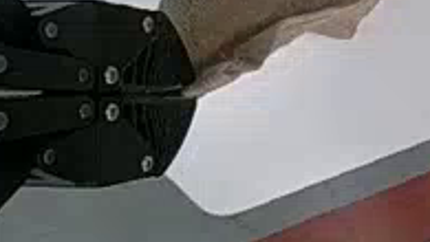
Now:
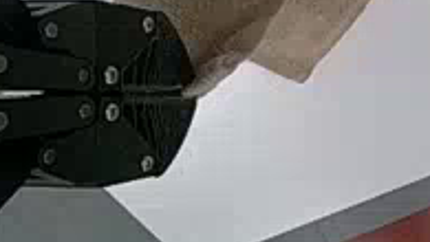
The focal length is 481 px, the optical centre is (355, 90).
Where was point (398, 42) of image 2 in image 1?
[421, 8]
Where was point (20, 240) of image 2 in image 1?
[46, 199]
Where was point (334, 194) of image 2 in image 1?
[357, 150]
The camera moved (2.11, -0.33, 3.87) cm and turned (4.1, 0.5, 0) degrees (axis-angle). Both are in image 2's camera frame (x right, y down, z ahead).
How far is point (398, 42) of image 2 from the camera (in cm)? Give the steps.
Match in image 1: (421, 8)
Lens distortion: small
Without the rotation = (421, 8) rotated by (-4.1, -0.5, 0) degrees = (416, 43)
Parallax in x = 416 - 398 = 18 px
Pixels from centre = 416 - 355 = 61 px
Depth = (focal length * move right - pixels from centre * move ahead) / parallax = (481 * 2.11 - 61 * 3.87) / 18 = (1014.91 - 236.07) / 18 = 778.84 / 18 = 43.3 cm
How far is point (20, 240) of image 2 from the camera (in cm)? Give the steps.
Match in image 1: (46, 199)
Lens distortion: small
Without the rotation = (46, 199) rotated by (-4.1, -0.5, 0) degrees = (34, 237)
Parallax in x = 34 - 20 = 14 px
Pixels from centre = 34 - 355 = -321 px
Depth = (focal length * move right - pixels from centre * move ahead) / parallax = (481 * 2.11 - (-321) * 3.87) / 14 = (1014.91 - (-1242.27)) / 14 = 2257.18 / 14 = 161.2 cm
